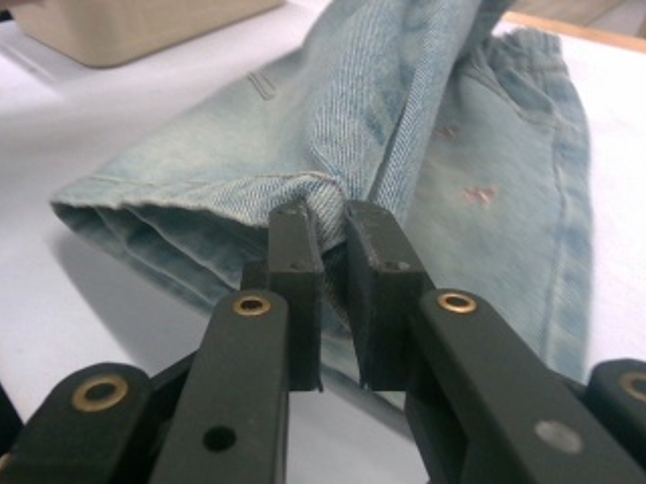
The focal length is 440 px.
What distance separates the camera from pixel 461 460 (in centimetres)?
6.7

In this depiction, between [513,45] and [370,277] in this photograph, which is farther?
[513,45]

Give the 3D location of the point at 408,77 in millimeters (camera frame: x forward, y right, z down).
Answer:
(177, 34, -66)

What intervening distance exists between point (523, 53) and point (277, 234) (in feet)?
1.009

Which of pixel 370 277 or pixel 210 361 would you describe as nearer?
pixel 210 361

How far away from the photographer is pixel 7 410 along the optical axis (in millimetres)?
156

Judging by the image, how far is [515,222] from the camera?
22.0 centimetres

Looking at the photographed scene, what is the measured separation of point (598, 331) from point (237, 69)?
318mm

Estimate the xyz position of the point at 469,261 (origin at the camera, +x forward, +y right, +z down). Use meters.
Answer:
(0.203, 0.066, 0.009)

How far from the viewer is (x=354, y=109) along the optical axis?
0.164 metres

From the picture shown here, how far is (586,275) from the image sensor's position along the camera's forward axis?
20.4 centimetres

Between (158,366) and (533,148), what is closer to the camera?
(158,366)

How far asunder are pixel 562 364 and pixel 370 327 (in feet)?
0.405

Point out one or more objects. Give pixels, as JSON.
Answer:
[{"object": "shorts", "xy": [433, 152]}]

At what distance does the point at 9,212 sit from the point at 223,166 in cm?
13.2

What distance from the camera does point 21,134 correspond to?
0.960 ft

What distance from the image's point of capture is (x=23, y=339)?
176mm

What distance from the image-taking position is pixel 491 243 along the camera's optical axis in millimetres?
211
